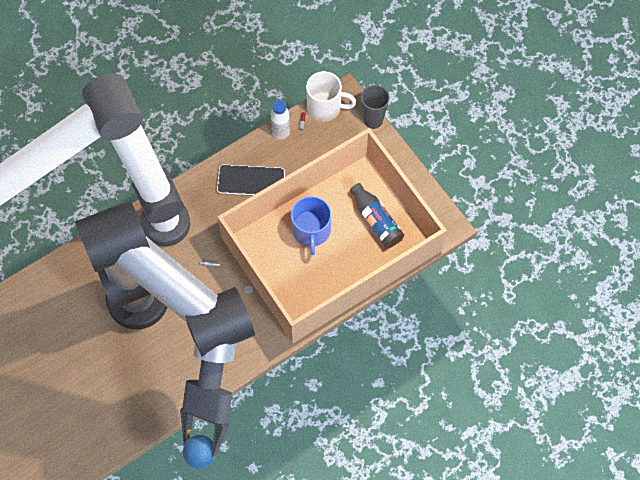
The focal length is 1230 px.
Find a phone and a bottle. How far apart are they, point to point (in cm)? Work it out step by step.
Phone: at (247, 179), depth ~ 283.5 cm
Bottle: at (377, 217), depth ~ 274.8 cm
Gap in the image plane ~ 31.0 cm
Depth gap = 283.5 - 274.8 = 8.7 cm
Distance = sqrt(gap in the image plane**2 + depth gap**2) = sqrt(31.0**2 + 8.7**2) = 32.2 cm
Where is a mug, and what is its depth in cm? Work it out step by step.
Position in the image: (311, 222)
Edges: (295, 238), (328, 205)
Size in pixels = sqrt((328 - 295)**2 + (238 - 205)**2) = 47 px
True size ~ 10.6 cm
Distance from the camera = focal length * true size / size in pixels = 1230 * 10.6 / 47 = 277.4 cm
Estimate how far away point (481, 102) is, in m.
3.800
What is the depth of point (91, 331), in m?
2.701
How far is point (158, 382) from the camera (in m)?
2.657
